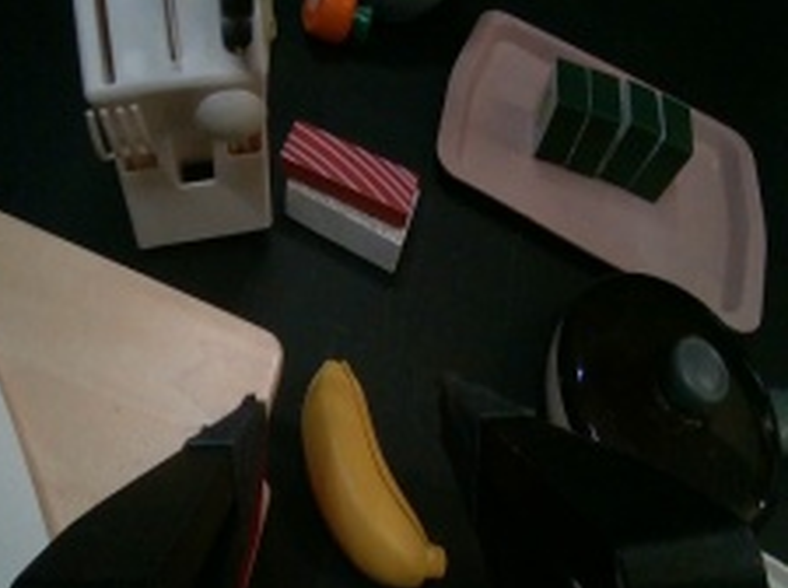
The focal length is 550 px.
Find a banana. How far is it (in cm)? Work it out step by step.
Position in the image: (369, 481)
Endpoints: (315, 503), (387, 467)
Size in the image = sqrt((387 - 315)^2 + (503 - 467)^2) = 80 px
Real size: about 3.4 cm
Distance = focal length * real size / size in the image = 550 * 3.4 / 80 = 23.4 cm
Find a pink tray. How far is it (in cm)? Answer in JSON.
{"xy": [523, 124], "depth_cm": 39.5}
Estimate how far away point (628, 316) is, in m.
0.29
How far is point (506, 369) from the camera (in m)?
0.31
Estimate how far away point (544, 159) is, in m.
0.38
